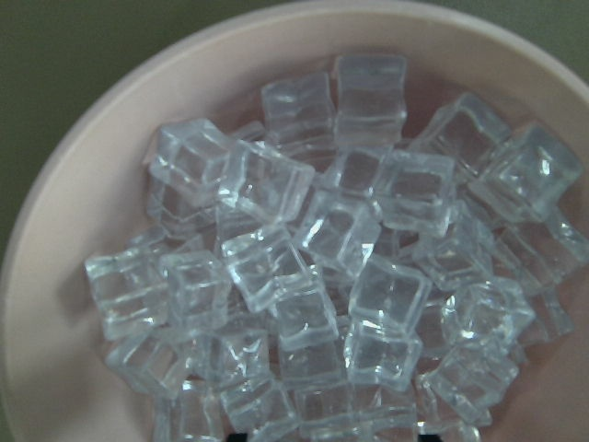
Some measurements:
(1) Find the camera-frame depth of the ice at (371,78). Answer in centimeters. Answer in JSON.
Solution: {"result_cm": 13.6}
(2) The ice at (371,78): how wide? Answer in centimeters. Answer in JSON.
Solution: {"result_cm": 2.1}
